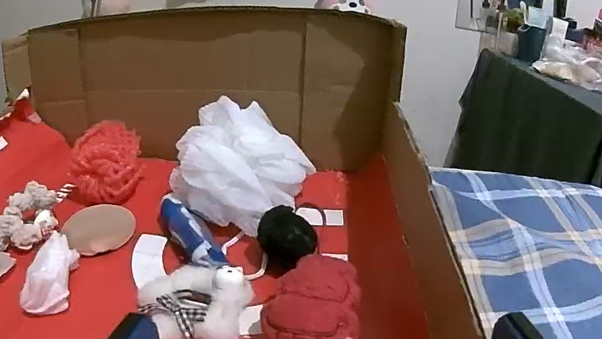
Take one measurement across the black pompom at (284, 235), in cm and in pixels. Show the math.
Physical size ~ 3.0 cm
Edges: (263, 252), (305, 220)
Size in pixels = sqrt((305 - 263)**2 + (252 - 220)**2) = 53 px
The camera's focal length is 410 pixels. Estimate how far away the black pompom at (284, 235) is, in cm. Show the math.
Distance = focal length * physical size / size in pixels = 410 * 3.0 / 53 = 23.2 cm
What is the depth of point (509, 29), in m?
1.027
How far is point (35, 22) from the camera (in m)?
1.060
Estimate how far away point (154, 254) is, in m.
0.236
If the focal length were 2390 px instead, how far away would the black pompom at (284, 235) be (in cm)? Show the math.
Distance = focal length * physical size / size in pixels = 2390 * 3.0 / 53 = 135.3 cm
